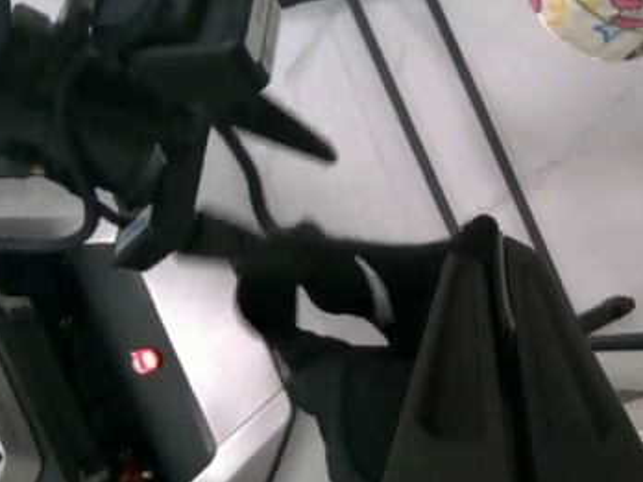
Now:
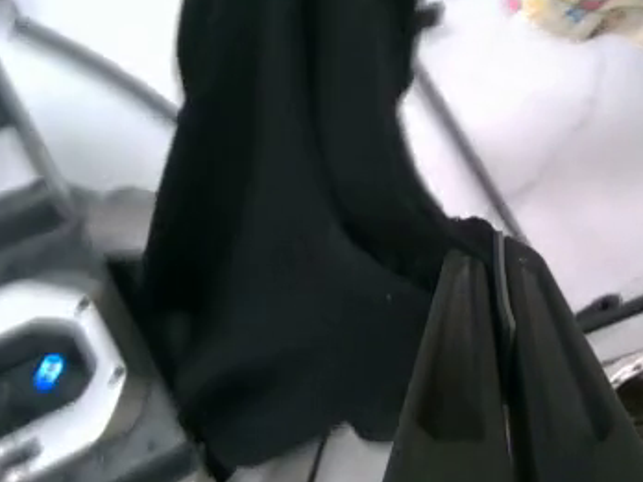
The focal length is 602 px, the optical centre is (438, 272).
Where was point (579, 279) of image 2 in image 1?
[588, 278]
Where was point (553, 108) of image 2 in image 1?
[591, 75]
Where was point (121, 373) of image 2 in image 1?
out of view
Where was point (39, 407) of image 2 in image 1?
out of view
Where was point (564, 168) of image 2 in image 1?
[593, 148]
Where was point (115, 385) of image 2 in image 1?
out of view
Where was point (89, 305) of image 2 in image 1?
out of view
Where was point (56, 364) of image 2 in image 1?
out of view
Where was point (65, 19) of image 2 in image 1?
out of view
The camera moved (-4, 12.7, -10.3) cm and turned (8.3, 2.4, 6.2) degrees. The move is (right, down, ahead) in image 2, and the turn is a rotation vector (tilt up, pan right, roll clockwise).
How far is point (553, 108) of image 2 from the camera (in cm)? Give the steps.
Match in image 1: (591, 75)
Lens distortion: small
Corrected for the turn = (591, 75) rotated by (-8.3, -2.4, -6.2) degrees = (543, 156)
Shift in y = 156 − 108 = 48 px
Pixels from centre = 156 − 272 = -116 px
Depth = (focal length × move down − pixels from centre × move ahead) ÷ shift = (602 × 12.7 − (-116) × (-10.3)) ÷ 48 = (7645.4 − 1194.8) ÷ 48 = 6450.6 ÷ 48 = 134.4 cm
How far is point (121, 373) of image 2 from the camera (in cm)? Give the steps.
Match in image 1: out of view, so can't triangulate
Depth ≈ 44.8 cm
